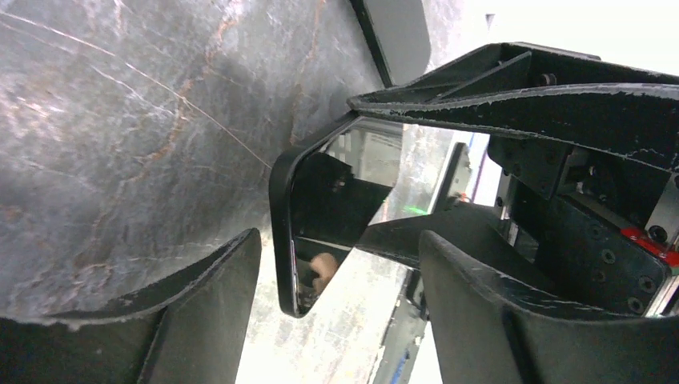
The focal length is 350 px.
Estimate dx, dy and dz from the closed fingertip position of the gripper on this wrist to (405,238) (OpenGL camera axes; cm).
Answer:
(3.4, -0.6, -3.7)

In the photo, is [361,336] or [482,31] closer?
[361,336]

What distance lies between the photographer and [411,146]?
305 millimetres

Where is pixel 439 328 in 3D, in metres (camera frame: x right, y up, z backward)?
(0.031, -0.044, -0.113)

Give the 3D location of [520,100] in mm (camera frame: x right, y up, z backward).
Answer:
(60, 32, -118)

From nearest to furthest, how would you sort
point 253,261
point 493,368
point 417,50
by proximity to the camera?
1. point 493,368
2. point 253,261
3. point 417,50

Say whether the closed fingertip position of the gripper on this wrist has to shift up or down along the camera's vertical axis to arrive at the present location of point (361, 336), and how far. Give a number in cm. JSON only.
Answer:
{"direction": "down", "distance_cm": 9.9}

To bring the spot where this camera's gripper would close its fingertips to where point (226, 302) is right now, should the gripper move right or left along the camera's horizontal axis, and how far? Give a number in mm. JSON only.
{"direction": "left", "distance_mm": 33}

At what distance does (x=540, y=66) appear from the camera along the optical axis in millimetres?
142

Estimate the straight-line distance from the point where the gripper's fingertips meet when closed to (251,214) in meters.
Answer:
0.044

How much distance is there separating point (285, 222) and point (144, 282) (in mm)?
58

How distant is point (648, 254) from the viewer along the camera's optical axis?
115mm

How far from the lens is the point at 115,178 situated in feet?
0.362

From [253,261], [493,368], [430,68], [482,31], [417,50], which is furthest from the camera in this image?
[482,31]

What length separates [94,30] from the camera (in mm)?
99

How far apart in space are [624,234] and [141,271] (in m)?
0.173

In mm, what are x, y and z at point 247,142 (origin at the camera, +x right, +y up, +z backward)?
(-43, 22, -153)

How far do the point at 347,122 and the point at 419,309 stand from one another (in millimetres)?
301

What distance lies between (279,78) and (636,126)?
0.445 ft

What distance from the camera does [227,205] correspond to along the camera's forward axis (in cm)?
14.9

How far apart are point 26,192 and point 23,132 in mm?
16

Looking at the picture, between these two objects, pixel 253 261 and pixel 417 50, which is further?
pixel 417 50

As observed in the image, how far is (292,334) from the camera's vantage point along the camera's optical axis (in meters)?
0.203

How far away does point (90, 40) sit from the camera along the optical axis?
3.90 inches

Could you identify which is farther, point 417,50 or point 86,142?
point 417,50

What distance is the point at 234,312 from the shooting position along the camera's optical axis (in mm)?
109
